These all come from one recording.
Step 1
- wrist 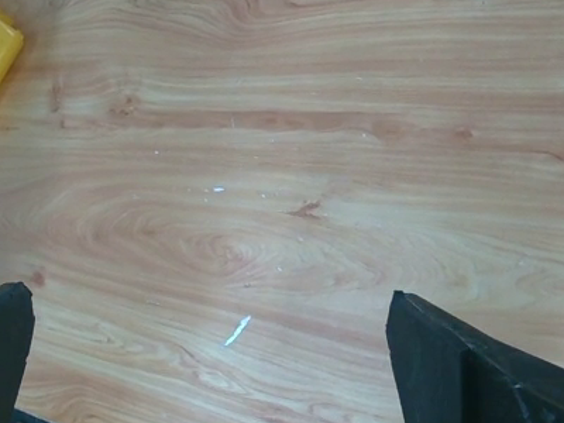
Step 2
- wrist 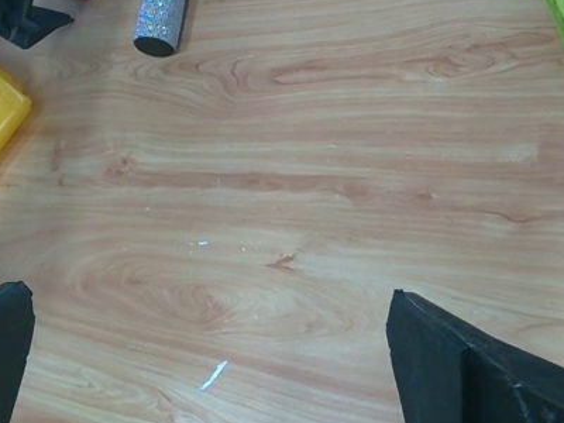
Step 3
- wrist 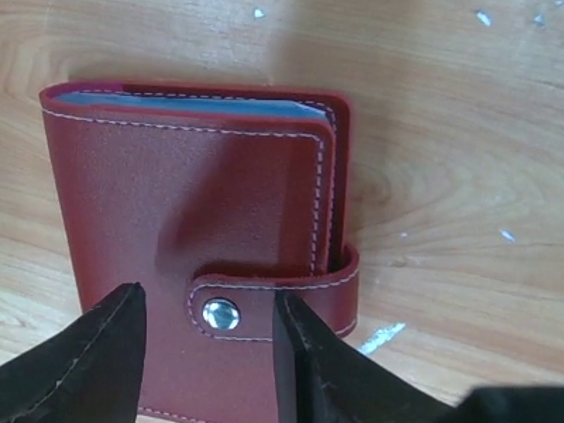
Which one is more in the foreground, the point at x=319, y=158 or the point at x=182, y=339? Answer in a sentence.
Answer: For the point at x=319, y=158 versus the point at x=182, y=339, closer to the camera is the point at x=319, y=158.
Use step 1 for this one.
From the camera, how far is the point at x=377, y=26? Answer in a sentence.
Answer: The camera sees the point at x=377, y=26 at a depth of 41.9 centimeters.
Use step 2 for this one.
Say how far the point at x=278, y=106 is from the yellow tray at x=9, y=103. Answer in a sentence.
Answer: Going straight from the point at x=278, y=106 to the yellow tray at x=9, y=103 covers 28.7 centimeters.
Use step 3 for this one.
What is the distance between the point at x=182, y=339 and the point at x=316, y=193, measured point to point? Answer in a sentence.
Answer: A string stretched from the point at x=182, y=339 to the point at x=316, y=193 would measure 5.9 centimeters.
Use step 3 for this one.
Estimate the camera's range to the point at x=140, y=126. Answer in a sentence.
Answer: Along the camera's viewing axis, the point at x=140, y=126 is 13.8 centimeters out.
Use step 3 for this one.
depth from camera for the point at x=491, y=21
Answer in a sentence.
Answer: Looking through the camera, the point at x=491, y=21 is about 13.2 centimeters away.
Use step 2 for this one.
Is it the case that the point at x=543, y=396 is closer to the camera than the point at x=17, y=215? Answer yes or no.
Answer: yes
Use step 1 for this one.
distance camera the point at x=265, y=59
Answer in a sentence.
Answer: The distance between the camera and the point at x=265, y=59 comes out to 45.3 centimeters.
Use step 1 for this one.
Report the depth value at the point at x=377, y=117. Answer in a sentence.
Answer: The point at x=377, y=117 lies at roughly 40.7 centimeters from the camera.
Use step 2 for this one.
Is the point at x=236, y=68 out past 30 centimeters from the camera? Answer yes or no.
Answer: yes
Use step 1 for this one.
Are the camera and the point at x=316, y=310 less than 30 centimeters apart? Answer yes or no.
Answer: no
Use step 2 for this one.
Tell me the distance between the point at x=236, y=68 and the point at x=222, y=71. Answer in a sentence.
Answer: The estimated distance from the point at x=222, y=71 to the point at x=236, y=68 is 1.5 centimeters.
